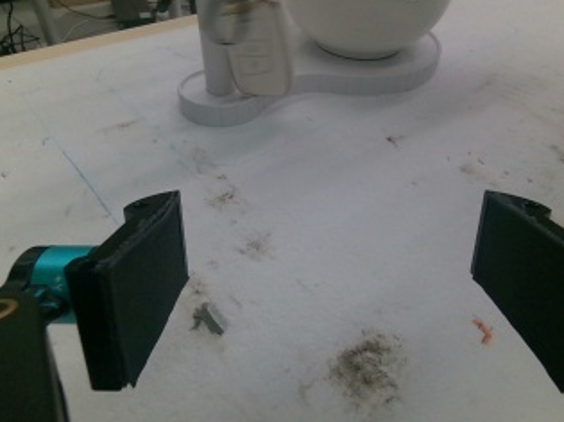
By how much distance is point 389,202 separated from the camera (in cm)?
21.6

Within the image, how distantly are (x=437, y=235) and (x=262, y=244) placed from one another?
91 mm

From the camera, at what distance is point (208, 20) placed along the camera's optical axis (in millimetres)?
235

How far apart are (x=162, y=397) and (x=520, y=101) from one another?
33.0cm

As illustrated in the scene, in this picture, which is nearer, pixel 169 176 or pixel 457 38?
pixel 169 176

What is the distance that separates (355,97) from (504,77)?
5.82 inches

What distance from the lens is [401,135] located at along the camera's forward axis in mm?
266

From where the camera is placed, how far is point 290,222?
203mm

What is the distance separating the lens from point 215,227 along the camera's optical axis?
0.654ft

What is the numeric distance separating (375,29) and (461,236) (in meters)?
0.170

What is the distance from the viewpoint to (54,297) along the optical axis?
7.5cm

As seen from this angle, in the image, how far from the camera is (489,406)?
0.139 m

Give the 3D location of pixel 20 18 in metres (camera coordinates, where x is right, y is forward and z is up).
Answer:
(-1.101, 1.665, 0.813)

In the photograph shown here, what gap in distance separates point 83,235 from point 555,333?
7.60 inches

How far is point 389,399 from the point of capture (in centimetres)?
14.1

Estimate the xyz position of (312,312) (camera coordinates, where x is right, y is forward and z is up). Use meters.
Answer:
(0.013, 0.166, -0.043)

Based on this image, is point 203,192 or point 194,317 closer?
point 194,317

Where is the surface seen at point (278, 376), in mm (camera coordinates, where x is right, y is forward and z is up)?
(-1, 146, -62)

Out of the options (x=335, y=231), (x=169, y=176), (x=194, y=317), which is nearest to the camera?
(x=194, y=317)

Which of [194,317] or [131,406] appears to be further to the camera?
[194,317]

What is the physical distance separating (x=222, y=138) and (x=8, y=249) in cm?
13.2

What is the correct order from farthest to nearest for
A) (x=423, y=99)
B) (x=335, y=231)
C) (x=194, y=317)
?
(x=423, y=99) → (x=335, y=231) → (x=194, y=317)

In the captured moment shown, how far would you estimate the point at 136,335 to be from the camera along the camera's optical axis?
0.251 feet
